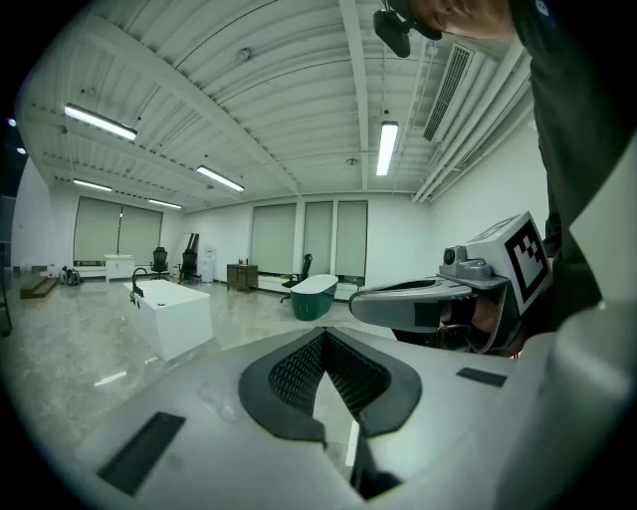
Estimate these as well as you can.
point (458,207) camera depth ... 2.06 metres
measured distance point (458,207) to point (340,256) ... 2.69 metres
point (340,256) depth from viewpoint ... 3.72 metres
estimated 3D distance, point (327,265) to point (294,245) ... 1.04 metres
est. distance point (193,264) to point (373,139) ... 6.16 metres
